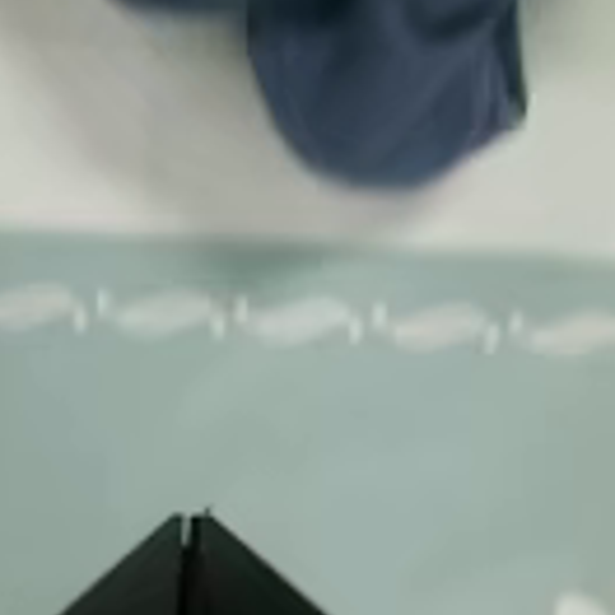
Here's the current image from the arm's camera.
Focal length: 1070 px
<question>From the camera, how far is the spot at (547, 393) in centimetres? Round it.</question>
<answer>30 centimeters</answer>
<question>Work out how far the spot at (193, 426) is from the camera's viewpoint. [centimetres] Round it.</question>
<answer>29 centimeters</answer>
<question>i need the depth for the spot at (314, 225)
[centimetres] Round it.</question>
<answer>28 centimeters</answer>
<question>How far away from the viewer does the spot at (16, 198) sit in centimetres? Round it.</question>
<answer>26 centimeters</answer>
